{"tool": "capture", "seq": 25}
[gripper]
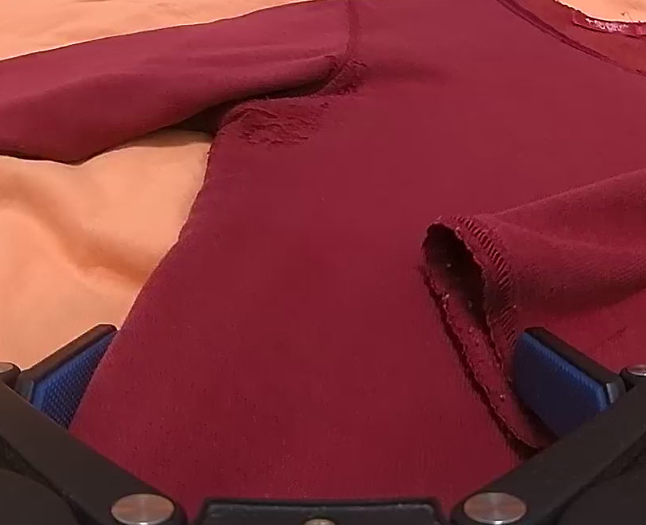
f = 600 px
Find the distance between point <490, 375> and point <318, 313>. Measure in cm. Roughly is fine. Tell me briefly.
The distance is about 5 centimeters.
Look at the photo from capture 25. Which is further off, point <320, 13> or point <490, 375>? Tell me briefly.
That's point <320, 13>.
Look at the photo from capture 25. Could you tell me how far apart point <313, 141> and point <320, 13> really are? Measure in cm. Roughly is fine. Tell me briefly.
Looks like 15 centimeters.
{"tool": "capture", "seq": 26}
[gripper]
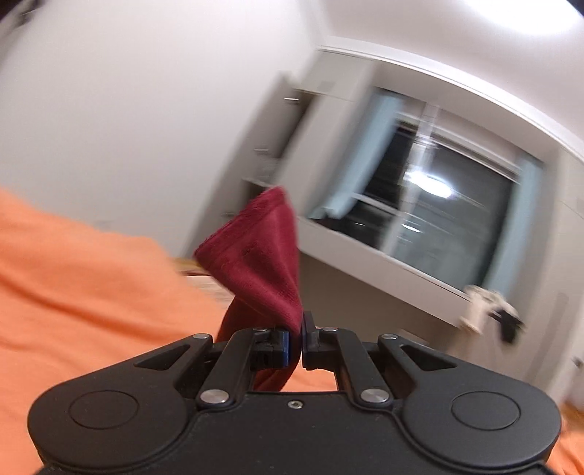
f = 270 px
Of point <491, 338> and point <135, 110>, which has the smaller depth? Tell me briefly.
Closer: point <135, 110>
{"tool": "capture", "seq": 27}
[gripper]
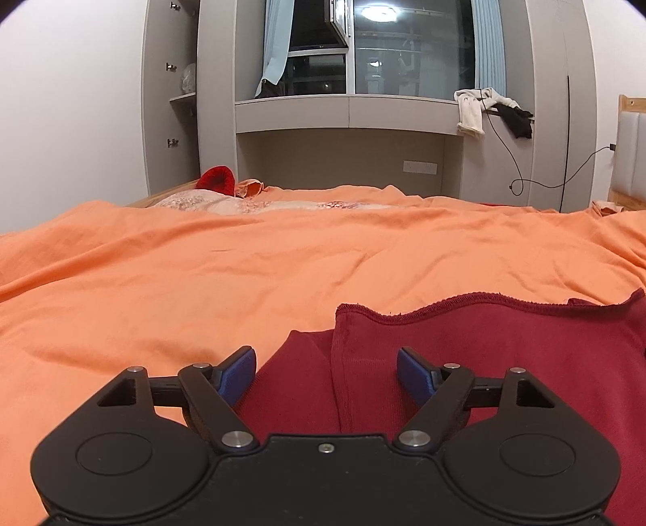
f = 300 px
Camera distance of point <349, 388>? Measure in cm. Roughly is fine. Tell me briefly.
Looks like 16 centimeters.
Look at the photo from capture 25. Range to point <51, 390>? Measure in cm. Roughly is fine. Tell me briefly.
Around 12 centimeters.
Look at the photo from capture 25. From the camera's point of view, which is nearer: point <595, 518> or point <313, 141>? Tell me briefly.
That would be point <595, 518>.
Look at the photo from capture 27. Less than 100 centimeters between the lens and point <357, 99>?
no
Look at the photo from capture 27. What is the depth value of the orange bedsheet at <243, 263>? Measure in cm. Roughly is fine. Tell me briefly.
Somewhere near 37 centimeters.
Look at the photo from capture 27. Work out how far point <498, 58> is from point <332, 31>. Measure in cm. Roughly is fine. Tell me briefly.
Looks like 127 centimeters.
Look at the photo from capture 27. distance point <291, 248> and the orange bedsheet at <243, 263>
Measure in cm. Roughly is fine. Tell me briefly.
Roughly 8 centimeters.
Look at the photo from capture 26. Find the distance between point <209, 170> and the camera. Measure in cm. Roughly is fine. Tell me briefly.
Point <209, 170> sits about 176 centimeters away.
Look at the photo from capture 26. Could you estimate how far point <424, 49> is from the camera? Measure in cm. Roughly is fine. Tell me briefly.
I'd estimate 173 centimeters.
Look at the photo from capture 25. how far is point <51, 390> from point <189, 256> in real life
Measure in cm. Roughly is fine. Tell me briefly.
Close to 6 centimeters.
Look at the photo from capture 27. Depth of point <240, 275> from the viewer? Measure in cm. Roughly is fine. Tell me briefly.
Its depth is about 34 centimeters.
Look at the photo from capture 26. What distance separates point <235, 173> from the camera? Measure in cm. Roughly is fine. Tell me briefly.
Depth: 200 centimeters.
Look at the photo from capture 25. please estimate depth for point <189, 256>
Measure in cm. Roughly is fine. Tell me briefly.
Looks like 16 centimeters.
